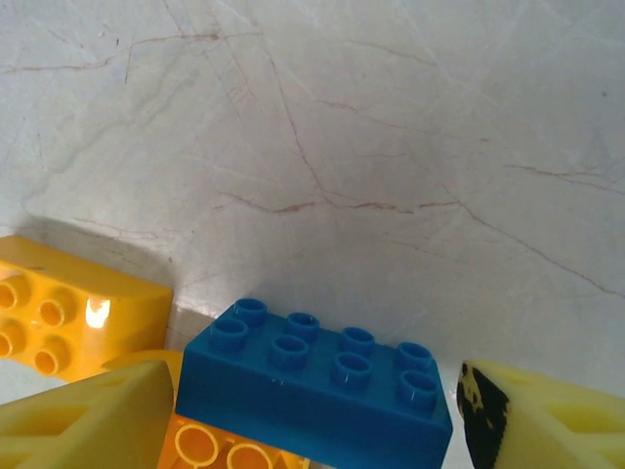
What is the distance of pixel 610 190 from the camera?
9.6 centimetres

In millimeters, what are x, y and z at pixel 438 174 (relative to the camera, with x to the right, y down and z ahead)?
(35, -17, 104)

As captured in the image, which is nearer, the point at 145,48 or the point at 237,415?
the point at 237,415

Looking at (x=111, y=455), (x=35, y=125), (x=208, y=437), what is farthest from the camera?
(x=35, y=125)

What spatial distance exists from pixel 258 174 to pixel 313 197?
18 millimetres

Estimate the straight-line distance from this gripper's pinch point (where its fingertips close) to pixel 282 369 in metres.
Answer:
0.012

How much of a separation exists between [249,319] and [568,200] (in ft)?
0.294

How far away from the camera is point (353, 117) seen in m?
0.106

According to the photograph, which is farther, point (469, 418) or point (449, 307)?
point (449, 307)

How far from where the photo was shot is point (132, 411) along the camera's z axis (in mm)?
75

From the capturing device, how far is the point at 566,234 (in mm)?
100

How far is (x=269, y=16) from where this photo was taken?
0.105m

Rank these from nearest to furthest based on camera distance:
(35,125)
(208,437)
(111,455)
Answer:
(111,455)
(208,437)
(35,125)

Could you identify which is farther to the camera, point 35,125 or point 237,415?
point 35,125

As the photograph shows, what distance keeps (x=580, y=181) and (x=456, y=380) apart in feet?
0.210

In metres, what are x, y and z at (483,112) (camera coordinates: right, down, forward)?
(0.046, -0.032, 0.099)

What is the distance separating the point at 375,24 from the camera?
0.101 metres

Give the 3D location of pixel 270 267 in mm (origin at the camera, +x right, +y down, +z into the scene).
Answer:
(-12, 10, 118)

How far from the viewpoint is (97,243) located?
128 mm

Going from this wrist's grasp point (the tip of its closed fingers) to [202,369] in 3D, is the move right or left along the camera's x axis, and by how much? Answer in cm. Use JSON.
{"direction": "left", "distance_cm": 2.5}

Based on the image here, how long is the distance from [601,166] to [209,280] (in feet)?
0.371

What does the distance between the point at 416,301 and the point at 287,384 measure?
4.8 centimetres

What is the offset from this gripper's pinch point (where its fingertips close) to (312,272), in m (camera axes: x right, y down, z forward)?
(0.000, -0.024, 0.022)

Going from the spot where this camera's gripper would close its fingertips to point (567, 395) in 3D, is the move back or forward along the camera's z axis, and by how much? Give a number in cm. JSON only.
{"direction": "back", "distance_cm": 2.2}

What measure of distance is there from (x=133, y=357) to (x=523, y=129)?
0.418 ft

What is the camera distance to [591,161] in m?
0.096

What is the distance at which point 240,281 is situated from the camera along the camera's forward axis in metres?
0.120
